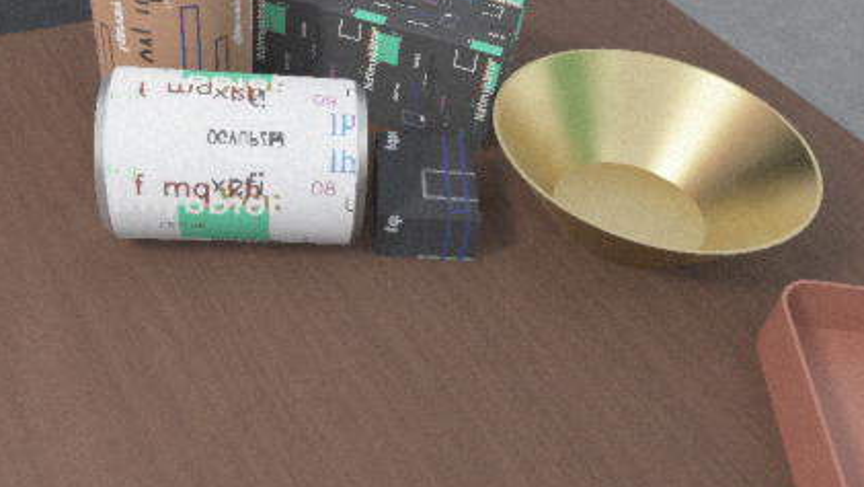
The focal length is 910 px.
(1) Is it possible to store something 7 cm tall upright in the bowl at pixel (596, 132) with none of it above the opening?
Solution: nope
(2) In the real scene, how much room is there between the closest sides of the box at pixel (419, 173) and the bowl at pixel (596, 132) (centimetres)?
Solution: around 2 cm
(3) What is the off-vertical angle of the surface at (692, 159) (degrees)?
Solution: around 40°
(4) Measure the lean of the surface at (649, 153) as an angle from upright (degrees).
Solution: around 40°
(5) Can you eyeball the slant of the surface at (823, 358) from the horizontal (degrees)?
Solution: around 0°
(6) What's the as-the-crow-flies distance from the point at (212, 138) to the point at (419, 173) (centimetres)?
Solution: around 11 cm
